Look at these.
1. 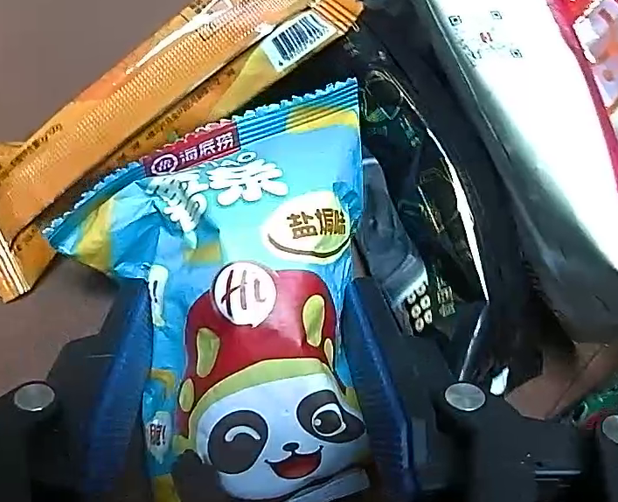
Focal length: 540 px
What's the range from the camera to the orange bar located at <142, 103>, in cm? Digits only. 12.8
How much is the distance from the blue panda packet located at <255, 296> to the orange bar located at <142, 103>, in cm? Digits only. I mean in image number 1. 6.0
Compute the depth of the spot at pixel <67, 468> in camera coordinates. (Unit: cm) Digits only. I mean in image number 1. 6.6
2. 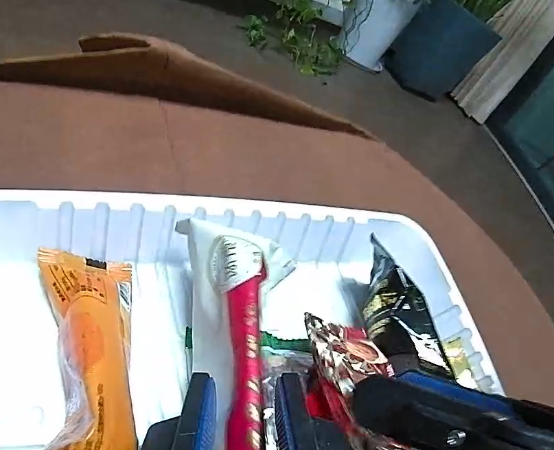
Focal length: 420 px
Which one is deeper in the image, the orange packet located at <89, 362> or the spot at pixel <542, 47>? spot at pixel <542, 47>
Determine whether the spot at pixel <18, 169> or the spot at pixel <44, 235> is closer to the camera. spot at pixel <44, 235>
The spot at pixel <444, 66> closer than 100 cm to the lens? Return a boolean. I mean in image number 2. False
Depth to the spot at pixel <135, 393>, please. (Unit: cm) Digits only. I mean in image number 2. 15.5
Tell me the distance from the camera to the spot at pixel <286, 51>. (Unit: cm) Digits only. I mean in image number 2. 163.4
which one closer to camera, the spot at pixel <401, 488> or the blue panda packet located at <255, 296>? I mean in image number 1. spot at pixel <401, 488>
